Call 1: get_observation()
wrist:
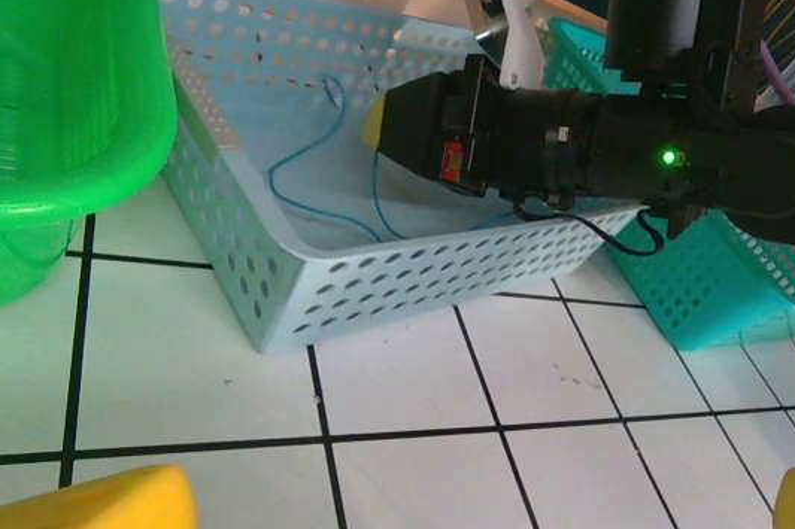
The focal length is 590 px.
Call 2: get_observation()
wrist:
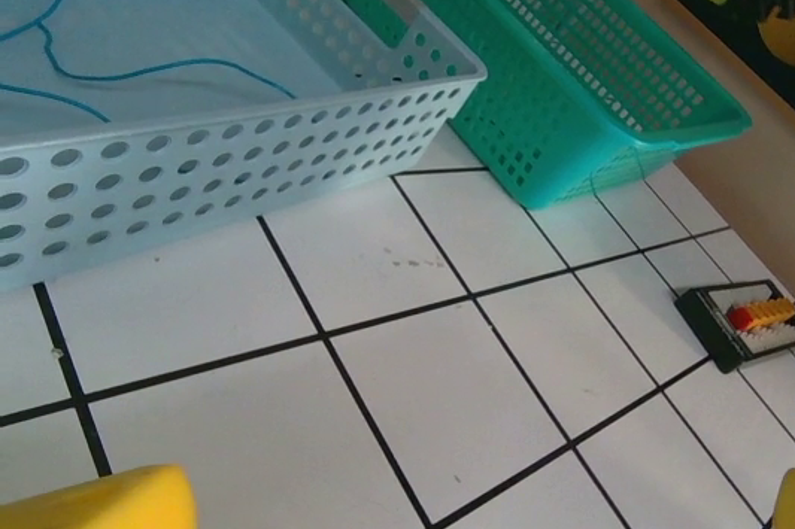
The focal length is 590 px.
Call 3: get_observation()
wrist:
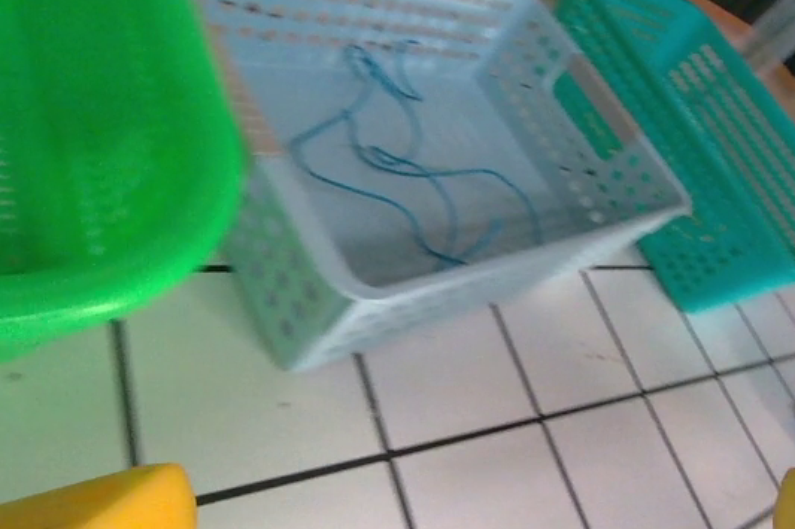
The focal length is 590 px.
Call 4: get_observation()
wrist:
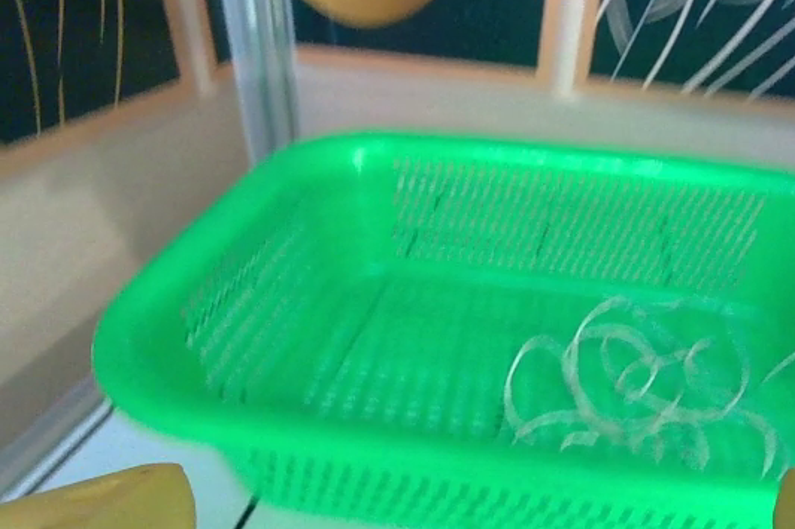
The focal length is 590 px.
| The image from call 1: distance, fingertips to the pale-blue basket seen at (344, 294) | 7.4 in |
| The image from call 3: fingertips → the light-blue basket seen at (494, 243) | 11.7 in |
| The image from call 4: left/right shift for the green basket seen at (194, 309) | left 4.9 in |
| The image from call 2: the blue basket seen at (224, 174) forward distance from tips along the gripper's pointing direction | 6.7 in |
